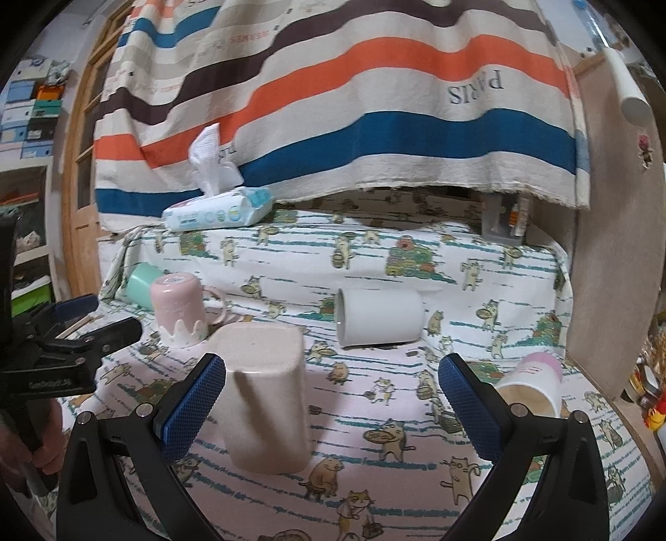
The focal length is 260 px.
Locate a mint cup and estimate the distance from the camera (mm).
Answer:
(142, 281), 401 mm

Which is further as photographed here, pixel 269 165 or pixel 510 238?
pixel 269 165

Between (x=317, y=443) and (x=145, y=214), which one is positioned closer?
(x=317, y=443)

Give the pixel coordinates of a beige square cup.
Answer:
(267, 395)

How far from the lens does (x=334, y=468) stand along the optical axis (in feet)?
0.522

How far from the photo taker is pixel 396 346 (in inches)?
13.52

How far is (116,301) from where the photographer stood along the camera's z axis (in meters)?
0.445

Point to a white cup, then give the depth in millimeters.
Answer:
(379, 316), 314 millimeters

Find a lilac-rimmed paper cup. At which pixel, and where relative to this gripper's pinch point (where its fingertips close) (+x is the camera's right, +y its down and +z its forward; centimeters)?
[531,385], offset (14.6, 4.1, 0.6)

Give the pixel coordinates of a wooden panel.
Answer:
(612,250)

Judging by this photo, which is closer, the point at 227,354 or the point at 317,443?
the point at 227,354

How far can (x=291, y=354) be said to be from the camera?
0.146m

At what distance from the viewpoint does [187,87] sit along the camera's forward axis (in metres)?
0.343

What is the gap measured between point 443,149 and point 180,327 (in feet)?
1.521

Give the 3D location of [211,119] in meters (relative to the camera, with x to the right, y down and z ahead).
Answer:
(-0.250, -0.332, 0.406)

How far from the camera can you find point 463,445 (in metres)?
0.171

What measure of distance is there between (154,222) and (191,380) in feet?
1.833

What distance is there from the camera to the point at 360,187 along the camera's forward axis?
1.124ft

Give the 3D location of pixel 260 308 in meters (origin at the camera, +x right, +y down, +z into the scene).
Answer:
(-0.127, 0.049, 0.435)

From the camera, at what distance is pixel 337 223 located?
451 millimetres

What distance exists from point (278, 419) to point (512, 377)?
17.6 centimetres

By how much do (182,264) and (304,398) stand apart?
1.408 ft
